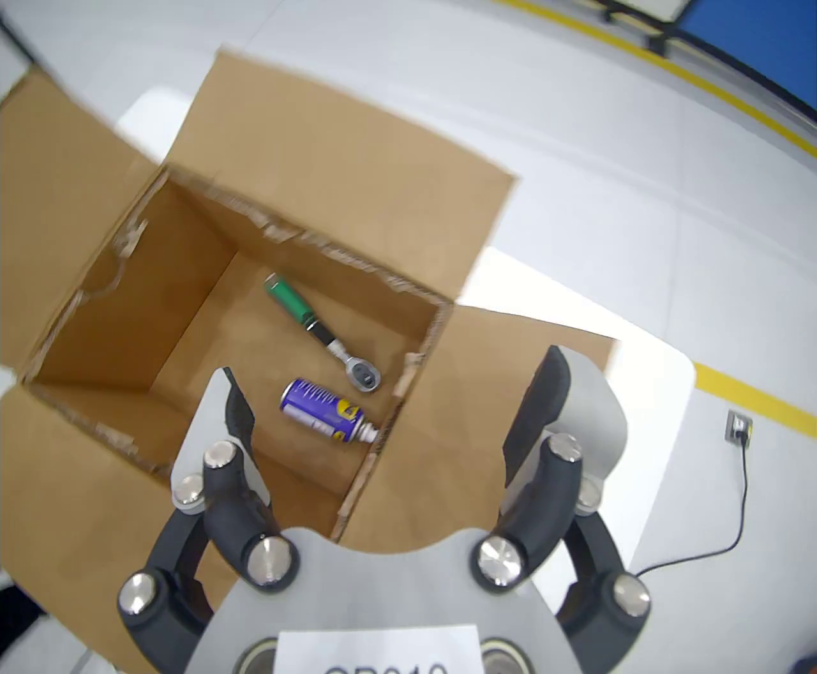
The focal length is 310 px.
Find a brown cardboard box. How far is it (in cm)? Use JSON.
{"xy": [318, 159], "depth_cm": 26.7}
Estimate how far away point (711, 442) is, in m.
1.002
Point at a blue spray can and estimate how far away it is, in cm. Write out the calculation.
Pixel: (322, 409)
Endpoints: (321, 433), (339, 397)
Span in pixels = sqrt((339 - 321)^2 + (433 - 397)^2) = 40 px
Real span ≈ 4.4 cm
Depth = focal length * real span / span in pixels = 310 * 4.4 / 40 = 34.1 cm
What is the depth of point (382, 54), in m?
1.322
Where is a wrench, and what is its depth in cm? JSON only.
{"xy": [318, 332], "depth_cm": 39.1}
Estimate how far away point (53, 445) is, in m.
0.225
